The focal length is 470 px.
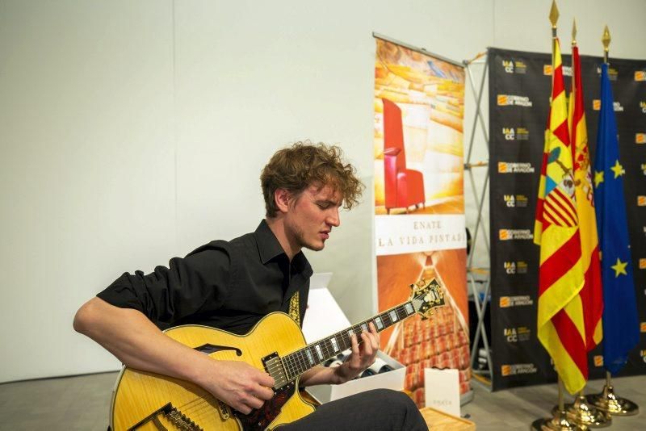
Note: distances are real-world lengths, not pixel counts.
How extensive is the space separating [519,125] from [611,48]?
7.33 ft

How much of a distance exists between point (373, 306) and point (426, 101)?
1.55 metres

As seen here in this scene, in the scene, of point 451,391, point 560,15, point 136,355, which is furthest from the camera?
point 560,15

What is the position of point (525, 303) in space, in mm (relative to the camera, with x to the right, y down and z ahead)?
(1457, 637, 3422)

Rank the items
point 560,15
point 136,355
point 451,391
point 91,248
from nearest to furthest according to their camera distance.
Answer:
point 136,355
point 451,391
point 91,248
point 560,15

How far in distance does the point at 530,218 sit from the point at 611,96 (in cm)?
95

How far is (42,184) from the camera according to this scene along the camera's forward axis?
3215 mm

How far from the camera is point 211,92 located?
11.2 feet

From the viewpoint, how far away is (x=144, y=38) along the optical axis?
10.9 ft

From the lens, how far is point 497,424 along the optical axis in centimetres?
283

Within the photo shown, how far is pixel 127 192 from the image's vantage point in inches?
131

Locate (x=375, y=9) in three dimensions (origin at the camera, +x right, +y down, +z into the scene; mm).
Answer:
(430, -1679, 3865)

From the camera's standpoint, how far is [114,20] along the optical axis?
3.29 metres

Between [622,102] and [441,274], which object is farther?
[622,102]

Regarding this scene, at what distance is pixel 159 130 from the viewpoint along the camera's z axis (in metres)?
3.36

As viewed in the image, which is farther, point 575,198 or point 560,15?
point 560,15

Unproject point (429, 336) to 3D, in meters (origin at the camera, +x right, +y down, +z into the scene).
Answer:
(0.66, 0.75, 2.95)

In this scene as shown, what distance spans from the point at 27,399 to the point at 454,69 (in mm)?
3420

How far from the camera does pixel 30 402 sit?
290 cm

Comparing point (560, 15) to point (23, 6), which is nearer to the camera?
point (23, 6)

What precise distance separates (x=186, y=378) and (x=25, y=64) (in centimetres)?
288

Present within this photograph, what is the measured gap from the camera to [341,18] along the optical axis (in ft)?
12.3

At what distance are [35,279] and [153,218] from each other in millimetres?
863
